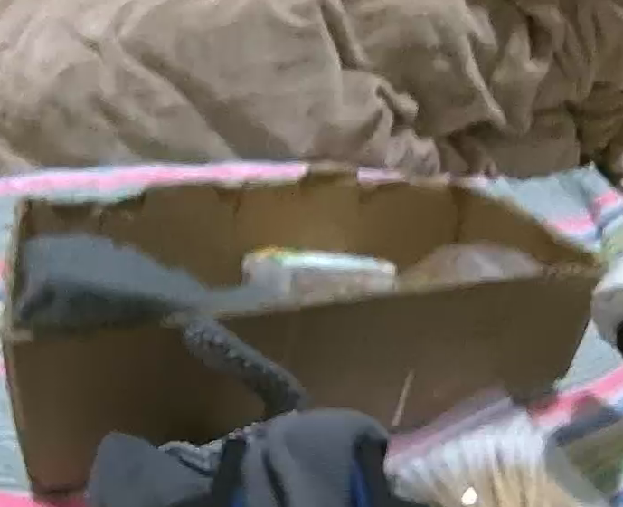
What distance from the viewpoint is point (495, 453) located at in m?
0.184

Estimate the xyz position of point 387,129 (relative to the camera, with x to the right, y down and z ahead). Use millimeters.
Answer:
(67, -111, 481)

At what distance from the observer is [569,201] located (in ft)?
1.695

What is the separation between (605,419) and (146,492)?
241 mm

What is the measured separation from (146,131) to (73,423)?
30.9 cm

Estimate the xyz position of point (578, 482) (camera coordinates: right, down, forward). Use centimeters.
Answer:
(10.2, 8.3, 18.0)

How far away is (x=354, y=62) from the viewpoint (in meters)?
0.472

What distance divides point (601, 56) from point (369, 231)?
413mm

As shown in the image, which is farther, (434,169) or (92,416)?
(434,169)

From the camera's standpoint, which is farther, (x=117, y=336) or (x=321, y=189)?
(x=321, y=189)

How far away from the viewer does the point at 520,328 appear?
22.0 centimetres

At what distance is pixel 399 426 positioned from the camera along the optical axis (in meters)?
0.220

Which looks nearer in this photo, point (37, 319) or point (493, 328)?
point (37, 319)

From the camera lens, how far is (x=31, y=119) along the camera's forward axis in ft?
1.299

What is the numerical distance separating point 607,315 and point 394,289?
0.086 m

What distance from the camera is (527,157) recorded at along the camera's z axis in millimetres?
590

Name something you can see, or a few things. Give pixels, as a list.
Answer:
- cardboard box [300, 360]
- grey sock [300, 488]

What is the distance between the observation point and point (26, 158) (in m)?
0.400
